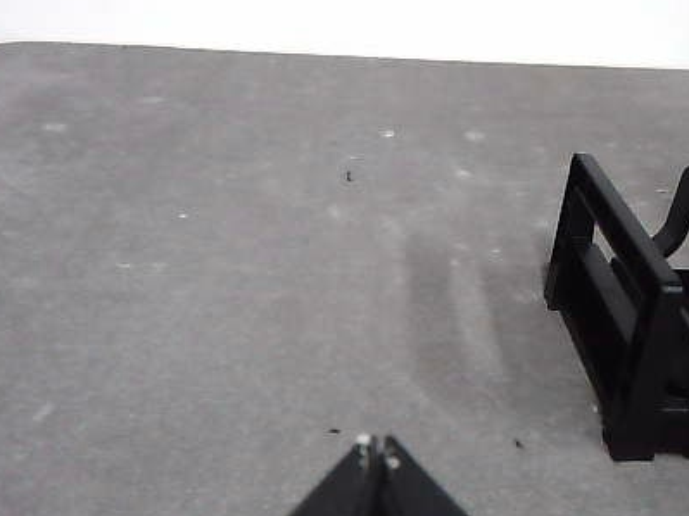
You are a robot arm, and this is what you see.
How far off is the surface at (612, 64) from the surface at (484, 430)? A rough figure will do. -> 56 centimetres
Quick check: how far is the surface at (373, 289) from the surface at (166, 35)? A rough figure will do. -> 46 centimetres
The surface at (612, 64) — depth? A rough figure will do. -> 77 centimetres
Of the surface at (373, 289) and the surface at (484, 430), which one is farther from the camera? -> the surface at (373, 289)
